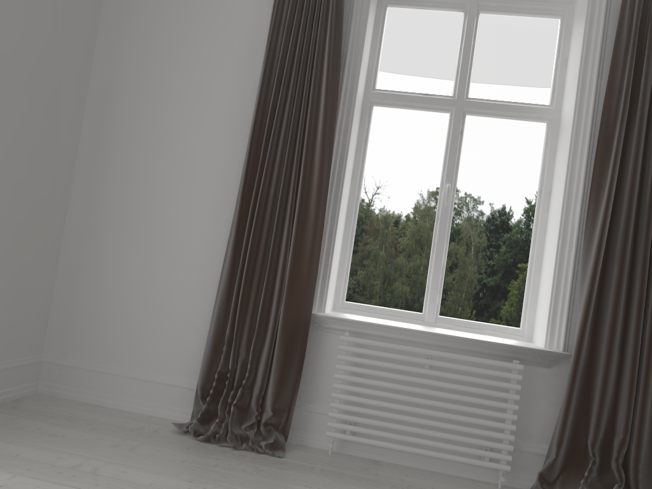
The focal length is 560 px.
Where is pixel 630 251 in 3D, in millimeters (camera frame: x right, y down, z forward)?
(1424, 34, 2645)

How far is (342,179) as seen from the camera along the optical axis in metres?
3.01

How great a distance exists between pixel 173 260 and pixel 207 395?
2.46ft

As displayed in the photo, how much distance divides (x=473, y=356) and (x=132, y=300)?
6.00ft

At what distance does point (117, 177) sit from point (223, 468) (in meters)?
1.70

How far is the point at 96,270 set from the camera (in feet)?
10.3

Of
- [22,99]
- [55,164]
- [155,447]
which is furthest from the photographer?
[55,164]

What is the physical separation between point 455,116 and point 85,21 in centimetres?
214

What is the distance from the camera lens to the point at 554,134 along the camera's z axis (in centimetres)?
315

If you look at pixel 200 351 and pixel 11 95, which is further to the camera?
pixel 200 351

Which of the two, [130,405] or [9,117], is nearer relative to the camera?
[9,117]

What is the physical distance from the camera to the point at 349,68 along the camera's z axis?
302 centimetres

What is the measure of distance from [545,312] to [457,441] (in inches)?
30.8

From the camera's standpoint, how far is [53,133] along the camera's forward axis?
9.83ft

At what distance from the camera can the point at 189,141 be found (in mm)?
3123

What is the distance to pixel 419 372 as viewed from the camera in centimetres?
274

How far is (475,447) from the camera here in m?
2.78

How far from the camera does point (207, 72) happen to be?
3136 mm

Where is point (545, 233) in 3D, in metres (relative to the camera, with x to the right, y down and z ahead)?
(1.21, -0.06, 3.11)

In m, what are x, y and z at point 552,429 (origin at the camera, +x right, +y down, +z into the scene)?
(1.10, 0.90, 2.74)

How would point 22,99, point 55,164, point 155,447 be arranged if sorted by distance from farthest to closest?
point 55,164 > point 22,99 > point 155,447

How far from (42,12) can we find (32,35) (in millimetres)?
141
